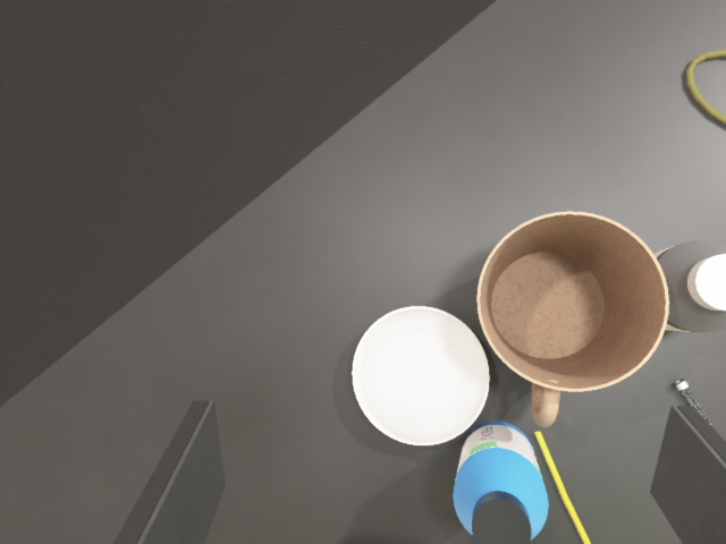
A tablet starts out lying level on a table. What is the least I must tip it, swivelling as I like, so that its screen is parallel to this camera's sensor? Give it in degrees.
15°
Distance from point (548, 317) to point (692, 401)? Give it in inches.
4 in
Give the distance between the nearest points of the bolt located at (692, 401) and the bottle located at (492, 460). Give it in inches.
4 in
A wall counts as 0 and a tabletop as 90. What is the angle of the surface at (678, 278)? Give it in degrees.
33°
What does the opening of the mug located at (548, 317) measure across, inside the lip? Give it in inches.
4 in
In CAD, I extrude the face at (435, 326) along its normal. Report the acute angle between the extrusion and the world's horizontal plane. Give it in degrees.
56°
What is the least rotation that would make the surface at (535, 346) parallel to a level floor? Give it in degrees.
0°
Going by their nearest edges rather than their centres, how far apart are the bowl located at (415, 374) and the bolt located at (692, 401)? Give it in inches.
5 in
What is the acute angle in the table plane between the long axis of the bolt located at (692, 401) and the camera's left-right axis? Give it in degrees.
60°
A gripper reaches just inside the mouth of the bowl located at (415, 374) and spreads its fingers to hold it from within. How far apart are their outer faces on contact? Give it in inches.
4 in
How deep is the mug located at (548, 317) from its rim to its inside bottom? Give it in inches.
5 in
